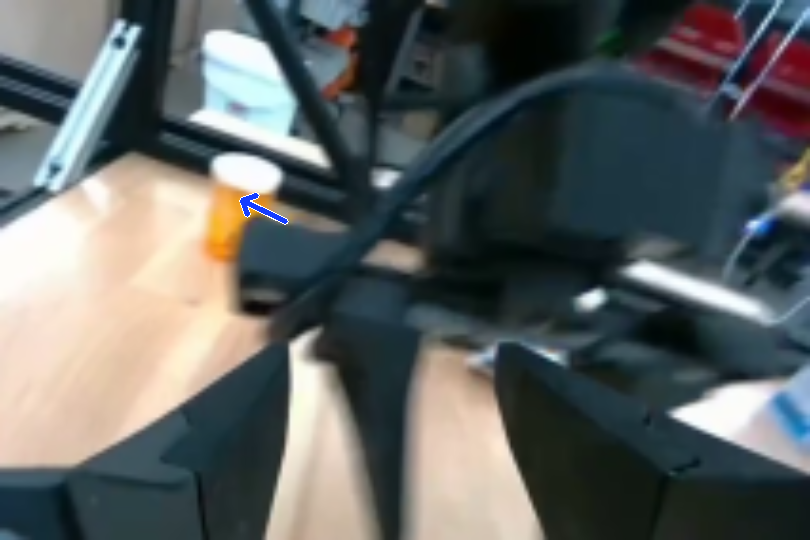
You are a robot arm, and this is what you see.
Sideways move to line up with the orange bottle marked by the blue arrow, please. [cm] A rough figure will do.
Approximately 8 centimeters to the left.
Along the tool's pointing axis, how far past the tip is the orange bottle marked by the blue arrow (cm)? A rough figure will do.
The orange bottle marked by the blue arrow: 25 centimeters.
